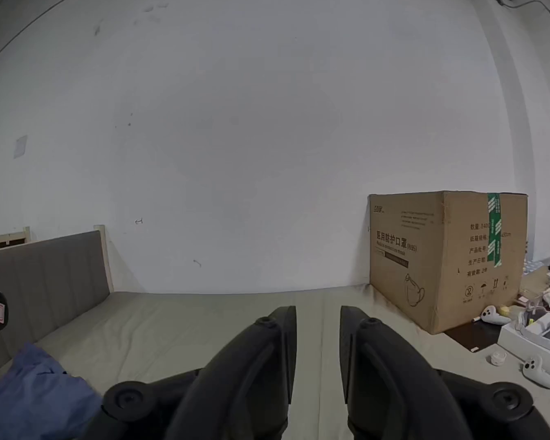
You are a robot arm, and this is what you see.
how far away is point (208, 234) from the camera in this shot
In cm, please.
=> 117 cm.
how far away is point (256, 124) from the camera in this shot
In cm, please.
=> 113 cm.
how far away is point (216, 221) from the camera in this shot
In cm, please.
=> 116 cm.
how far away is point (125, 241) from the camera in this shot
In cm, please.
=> 116 cm.
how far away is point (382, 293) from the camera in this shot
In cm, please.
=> 102 cm.
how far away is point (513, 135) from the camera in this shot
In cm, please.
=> 114 cm.
